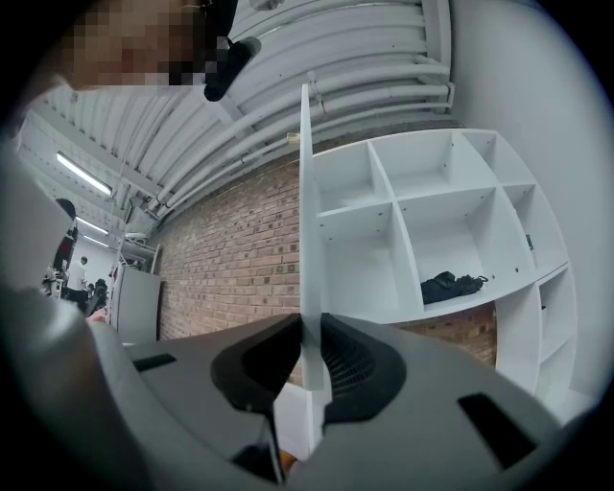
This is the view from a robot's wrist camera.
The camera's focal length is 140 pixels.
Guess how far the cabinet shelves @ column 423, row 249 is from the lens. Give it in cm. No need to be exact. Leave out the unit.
51
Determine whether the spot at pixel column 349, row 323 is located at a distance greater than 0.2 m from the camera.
no
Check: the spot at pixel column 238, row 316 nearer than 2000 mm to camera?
yes
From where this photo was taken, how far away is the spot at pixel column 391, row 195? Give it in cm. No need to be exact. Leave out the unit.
39
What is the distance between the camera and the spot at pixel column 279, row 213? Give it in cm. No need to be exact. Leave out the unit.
96
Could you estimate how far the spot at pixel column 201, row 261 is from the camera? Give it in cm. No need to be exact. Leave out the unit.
113
